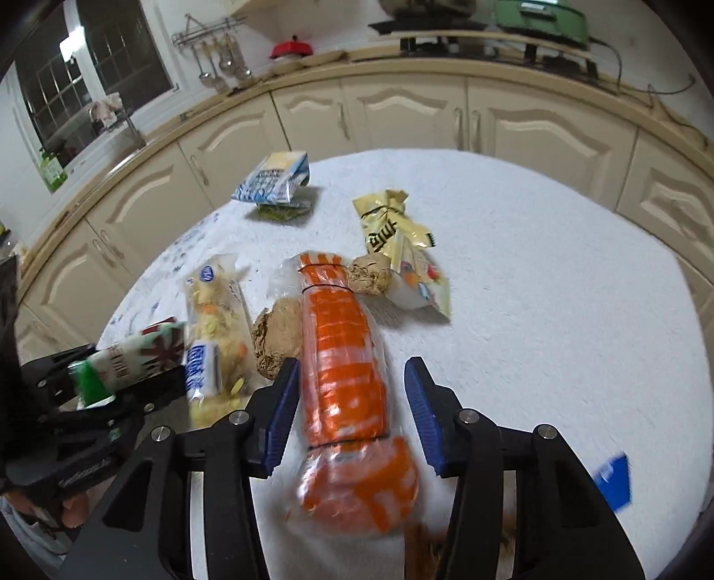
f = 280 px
distance from camera to the point at (569, 249)? Answer in a sentence.
The depth of the point at (569, 249) is 143 millimeters.
I need to know: is the point at (216, 242) nearer the camera than the point at (277, 117) is?
yes
Say the depth of the point at (442, 297). Answer in a sentence.
Along the camera's viewing axis, the point at (442, 297) is 141 millimeters out.
Next: depth of the point at (366, 177) minus depth of the point at (179, 456). Answer in a sentence.
The depth gap between the point at (179, 456) and the farther point at (366, 177) is 187 millimeters.
What distance separates the point at (355, 406) from the camera? Answer in a sentence.
The range from the camera to the point at (355, 406) is 94 millimeters.
